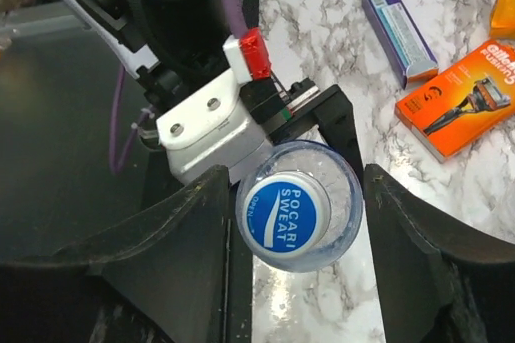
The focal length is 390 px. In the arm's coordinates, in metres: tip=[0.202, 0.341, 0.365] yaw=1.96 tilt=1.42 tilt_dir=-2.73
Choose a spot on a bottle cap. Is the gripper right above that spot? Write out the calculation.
Bottle cap: at (287, 208)
Where the gripper would land: (295, 172)
Gap right in the image ≈ -0.001 m
Gap up in the image ≈ -0.017 m
Image right, in the arm's axes = (cos(yaw), sin(yaw)) = (cos(1.96), sin(1.96)) = (-0.379, 0.925)
Image up, in the arm's axes = (-sin(yaw), cos(yaw)) = (-0.925, -0.379)
Move = gap right × image right + gap up × image up = -0.001 × (-0.379, 0.925) + (-0.017) × (-0.925, -0.379) = (0.016, 0.006) m
Goal = tip + move = (0.202, 0.341) + (0.016, 0.006) = (0.218, 0.347) m
Distance to move = √(0.016² + 0.006²) = 0.017 m
Lined up (within 0.02 m)? 0.017 < 0.02, so yes
